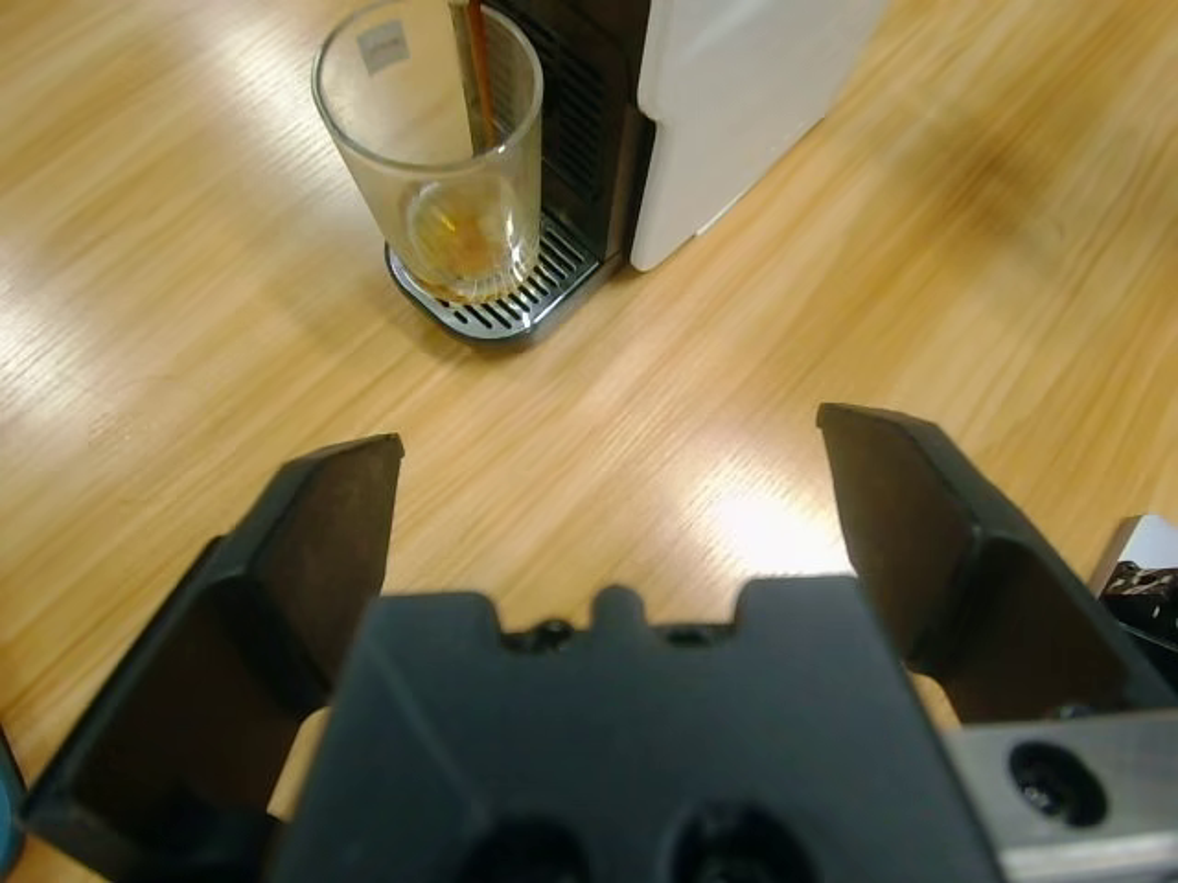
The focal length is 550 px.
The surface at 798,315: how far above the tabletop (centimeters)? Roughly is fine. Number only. 0
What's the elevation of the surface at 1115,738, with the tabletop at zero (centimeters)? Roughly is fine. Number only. 20
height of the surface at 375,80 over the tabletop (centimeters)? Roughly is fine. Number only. 9
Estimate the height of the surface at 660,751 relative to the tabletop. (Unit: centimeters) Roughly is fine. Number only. 20
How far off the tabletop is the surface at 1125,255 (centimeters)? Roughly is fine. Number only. 0
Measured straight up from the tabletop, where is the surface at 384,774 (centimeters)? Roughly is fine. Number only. 20
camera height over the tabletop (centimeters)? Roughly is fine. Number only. 25
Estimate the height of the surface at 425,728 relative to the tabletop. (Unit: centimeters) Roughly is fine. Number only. 20
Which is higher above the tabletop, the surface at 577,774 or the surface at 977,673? surface at 577,774
